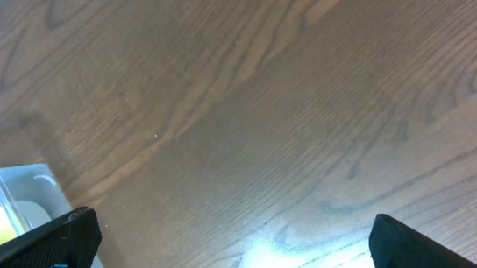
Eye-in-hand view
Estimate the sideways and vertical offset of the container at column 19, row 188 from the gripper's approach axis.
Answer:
Left: 288 mm, then down: 160 mm.
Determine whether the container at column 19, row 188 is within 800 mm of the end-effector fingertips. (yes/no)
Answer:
Yes.
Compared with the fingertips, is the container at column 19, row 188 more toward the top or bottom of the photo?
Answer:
Top.
